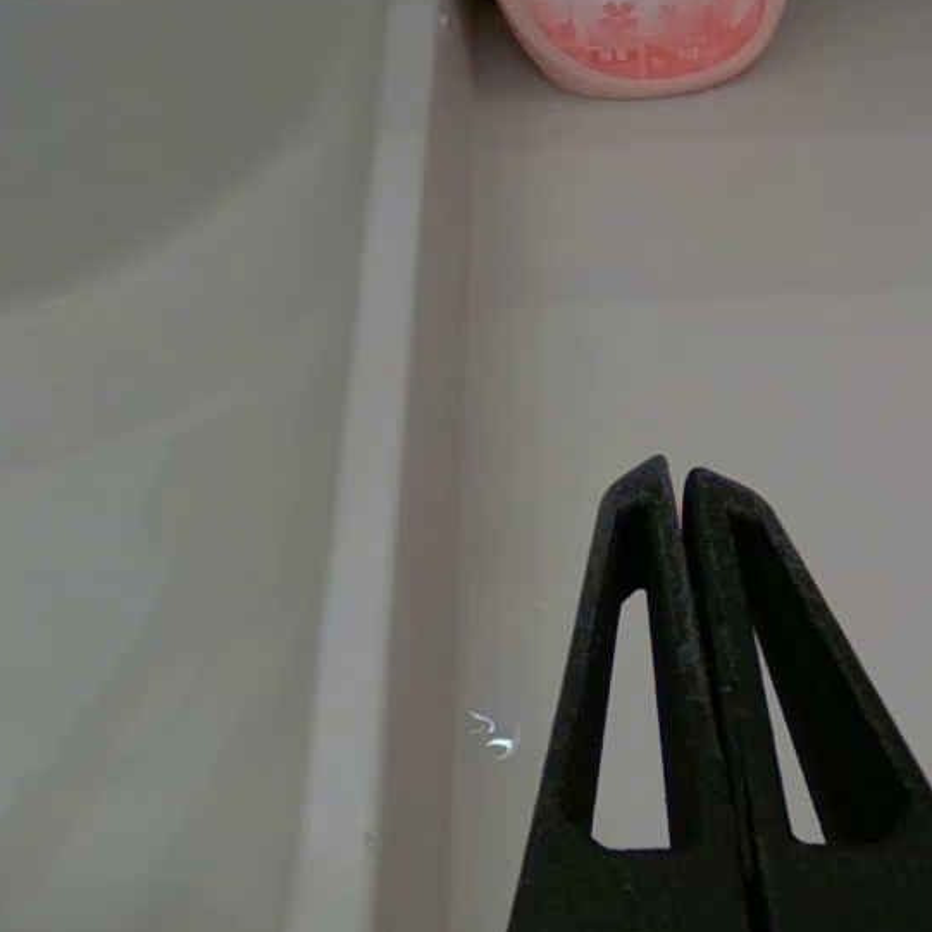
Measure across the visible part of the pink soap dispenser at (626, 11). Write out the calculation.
True size ≈ 9.5 cm
Endpoints: (502, 11), (782, 11)
Apparent size = 782 − 502 = 280 px
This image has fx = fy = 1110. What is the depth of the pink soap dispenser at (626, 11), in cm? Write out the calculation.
Depth = focal length × true size ÷ apparent size = 1110 × 9.5 ÷ 280 = 37.7 cm
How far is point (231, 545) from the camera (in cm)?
33.6
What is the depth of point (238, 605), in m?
0.322
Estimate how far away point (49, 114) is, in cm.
37.6
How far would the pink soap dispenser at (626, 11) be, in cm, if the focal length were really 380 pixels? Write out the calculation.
Depth = focal length × true size ÷ apparent size = 380 × 9.5 ÷ 280 = 12.9 cm
